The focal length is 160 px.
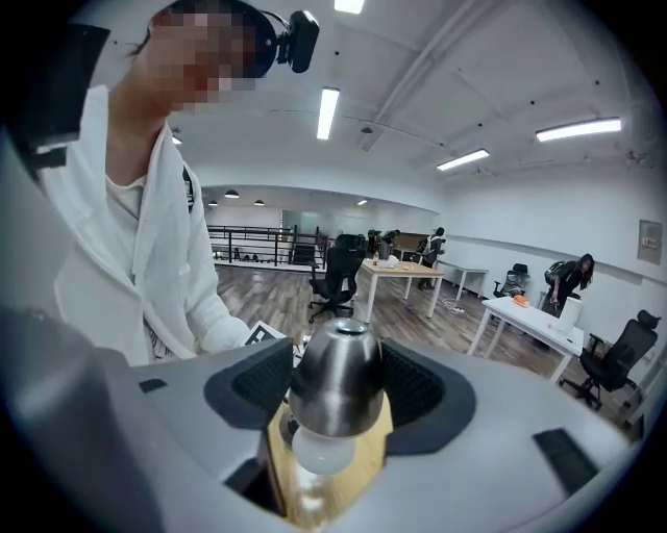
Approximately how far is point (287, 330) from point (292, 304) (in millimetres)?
658

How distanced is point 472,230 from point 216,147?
23.952ft

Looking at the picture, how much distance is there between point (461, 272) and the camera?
3850mm

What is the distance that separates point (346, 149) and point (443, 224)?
12.489 ft

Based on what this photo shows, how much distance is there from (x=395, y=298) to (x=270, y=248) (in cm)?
372.4

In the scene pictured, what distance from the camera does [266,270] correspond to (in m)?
3.97

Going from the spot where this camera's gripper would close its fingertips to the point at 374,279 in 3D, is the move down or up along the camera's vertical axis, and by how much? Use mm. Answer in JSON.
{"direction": "down", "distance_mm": 167}

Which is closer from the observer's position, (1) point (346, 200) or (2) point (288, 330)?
(2) point (288, 330)

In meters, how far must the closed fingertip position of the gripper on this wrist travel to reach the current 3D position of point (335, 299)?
1.75

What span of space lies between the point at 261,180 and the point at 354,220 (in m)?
3.32

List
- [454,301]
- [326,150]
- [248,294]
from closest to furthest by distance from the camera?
[248,294] < [454,301] < [326,150]

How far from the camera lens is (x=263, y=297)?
249.7 cm

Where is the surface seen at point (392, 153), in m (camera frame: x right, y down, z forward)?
(1.670, -3.130, 3.822)

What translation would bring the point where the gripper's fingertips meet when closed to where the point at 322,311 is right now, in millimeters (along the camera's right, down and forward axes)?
(-156, 641, 2016)

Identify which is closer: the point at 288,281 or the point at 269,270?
the point at 288,281

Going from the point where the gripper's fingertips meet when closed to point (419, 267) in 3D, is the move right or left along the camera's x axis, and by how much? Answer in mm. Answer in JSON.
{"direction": "right", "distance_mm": 1439}

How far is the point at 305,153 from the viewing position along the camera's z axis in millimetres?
3568

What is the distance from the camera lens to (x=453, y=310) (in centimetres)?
248.3

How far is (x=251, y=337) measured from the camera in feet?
0.81

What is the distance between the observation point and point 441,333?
181.1cm

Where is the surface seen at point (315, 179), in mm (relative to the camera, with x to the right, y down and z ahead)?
(-498, -2173, 3814)

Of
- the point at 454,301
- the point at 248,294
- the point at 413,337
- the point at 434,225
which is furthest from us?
the point at 434,225

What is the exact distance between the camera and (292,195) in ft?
16.11

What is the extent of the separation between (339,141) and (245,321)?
4540mm

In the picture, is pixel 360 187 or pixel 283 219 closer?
pixel 360 187

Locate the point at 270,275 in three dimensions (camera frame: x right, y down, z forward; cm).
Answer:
(-154.4, 31.9, 362.3)

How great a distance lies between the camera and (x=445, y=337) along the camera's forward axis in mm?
1714
